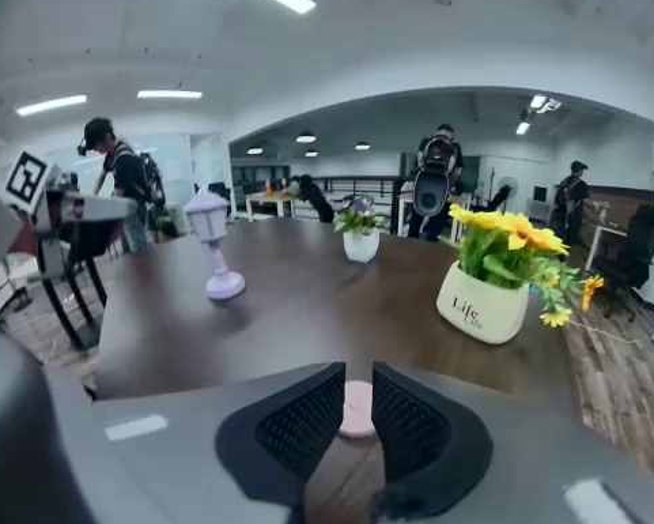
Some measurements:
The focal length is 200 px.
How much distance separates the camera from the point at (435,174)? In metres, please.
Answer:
1.585 m.
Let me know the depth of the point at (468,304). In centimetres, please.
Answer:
22.0 cm.
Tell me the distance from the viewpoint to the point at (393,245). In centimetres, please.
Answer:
58.8 cm.
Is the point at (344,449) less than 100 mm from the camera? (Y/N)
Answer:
N.
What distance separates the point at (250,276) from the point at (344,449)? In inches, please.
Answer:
14.8 in.
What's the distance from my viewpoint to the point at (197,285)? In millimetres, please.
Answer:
412 mm.
